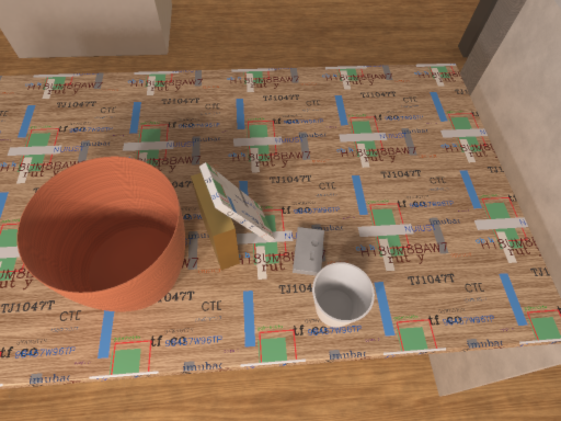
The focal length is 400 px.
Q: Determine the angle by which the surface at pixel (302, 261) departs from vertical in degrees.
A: 90
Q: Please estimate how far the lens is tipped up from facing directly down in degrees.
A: 31
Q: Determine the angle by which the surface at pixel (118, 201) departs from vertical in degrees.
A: 11
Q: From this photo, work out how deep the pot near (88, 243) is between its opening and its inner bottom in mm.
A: 165
